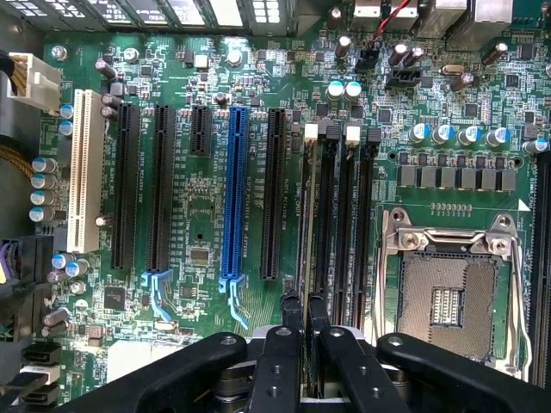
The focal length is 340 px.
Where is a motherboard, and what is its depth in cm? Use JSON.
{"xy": [259, 168], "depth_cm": 18.5}
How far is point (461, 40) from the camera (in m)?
0.171
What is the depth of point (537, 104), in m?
0.178
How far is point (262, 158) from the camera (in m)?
0.185
